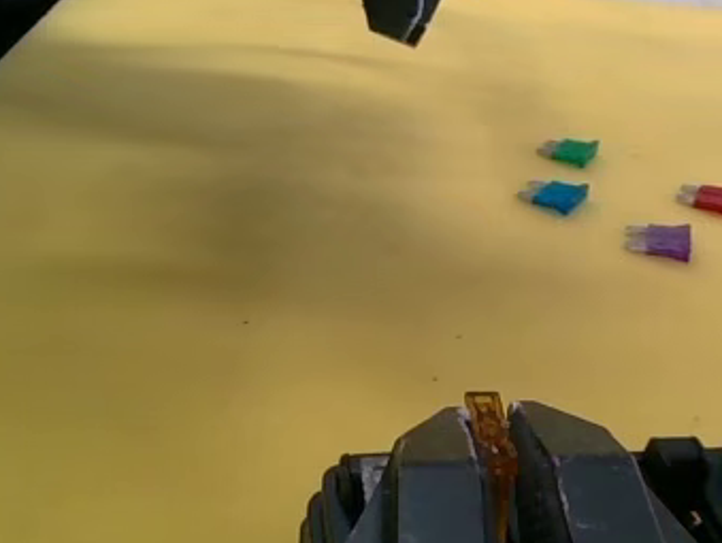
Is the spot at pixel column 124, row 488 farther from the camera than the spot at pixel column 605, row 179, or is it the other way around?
spot at pixel column 605, row 179
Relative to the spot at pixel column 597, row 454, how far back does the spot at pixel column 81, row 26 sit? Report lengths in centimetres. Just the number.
28.5
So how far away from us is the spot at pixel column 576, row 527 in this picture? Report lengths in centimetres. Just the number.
6.8
